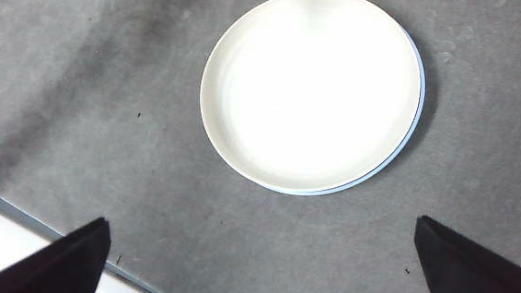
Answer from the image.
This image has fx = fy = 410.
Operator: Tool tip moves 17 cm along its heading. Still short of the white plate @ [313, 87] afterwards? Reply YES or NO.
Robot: YES
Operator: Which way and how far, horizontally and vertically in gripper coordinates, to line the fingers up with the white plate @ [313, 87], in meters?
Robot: 0.050 m right, 0.036 m down
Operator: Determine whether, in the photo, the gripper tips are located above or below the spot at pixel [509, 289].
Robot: above
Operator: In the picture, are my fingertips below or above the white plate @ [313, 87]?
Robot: below
